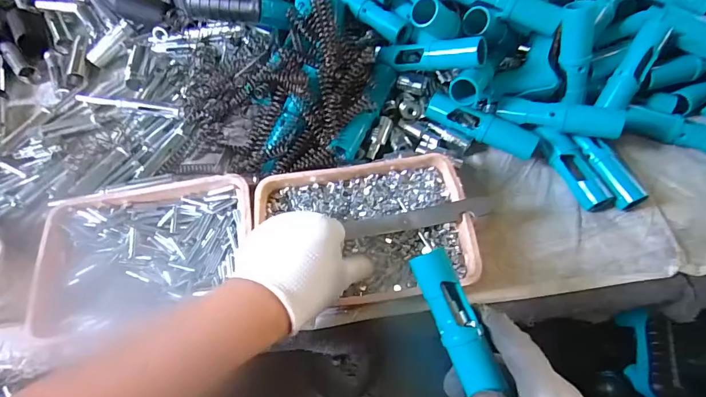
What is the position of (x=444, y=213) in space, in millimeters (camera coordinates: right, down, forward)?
(87, 14, 379)

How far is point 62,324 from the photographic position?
35.5 cm

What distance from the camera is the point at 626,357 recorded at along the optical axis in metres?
0.51

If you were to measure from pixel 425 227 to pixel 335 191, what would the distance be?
0.10m

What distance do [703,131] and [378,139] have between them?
358 millimetres

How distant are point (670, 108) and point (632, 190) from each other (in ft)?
0.43

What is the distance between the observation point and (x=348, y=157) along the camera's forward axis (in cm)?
42.4

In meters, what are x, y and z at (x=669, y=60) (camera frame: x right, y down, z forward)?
(0.341, -0.149, 0.430)

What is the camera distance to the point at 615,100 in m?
0.44

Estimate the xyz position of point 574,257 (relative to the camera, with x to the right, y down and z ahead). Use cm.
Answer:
(22.2, 5.9, 39.9)

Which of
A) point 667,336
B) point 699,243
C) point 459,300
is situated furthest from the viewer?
point 667,336

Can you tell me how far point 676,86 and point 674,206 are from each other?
14.1 centimetres

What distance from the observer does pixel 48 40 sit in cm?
53.8

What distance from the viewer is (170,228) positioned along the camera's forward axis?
0.41 m

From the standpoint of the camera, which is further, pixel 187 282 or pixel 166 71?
pixel 166 71

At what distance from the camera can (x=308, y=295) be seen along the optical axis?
288 mm

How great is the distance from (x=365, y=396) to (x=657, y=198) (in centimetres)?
69.3

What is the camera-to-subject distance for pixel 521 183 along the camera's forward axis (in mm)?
441

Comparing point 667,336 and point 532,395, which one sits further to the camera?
point 667,336

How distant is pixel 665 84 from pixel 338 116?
1.196 feet

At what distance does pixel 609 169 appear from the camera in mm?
411

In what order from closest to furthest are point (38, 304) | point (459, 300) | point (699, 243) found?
point (459, 300), point (38, 304), point (699, 243)

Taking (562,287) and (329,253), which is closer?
(329,253)
